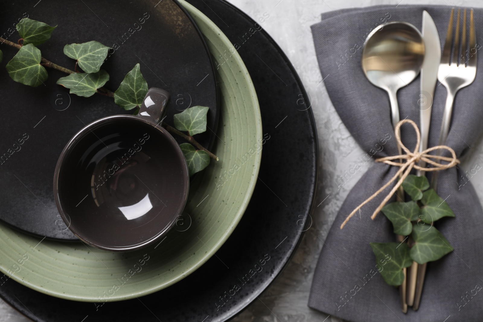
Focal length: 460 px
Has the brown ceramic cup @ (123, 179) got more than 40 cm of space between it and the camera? Nope.
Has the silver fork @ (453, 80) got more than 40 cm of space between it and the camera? Nope.
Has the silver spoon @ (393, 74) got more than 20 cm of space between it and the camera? Yep.
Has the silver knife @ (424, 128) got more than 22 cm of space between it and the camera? Yep.
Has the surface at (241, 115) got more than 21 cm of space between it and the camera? Yep.
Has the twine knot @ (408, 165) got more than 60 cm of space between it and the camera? Nope.
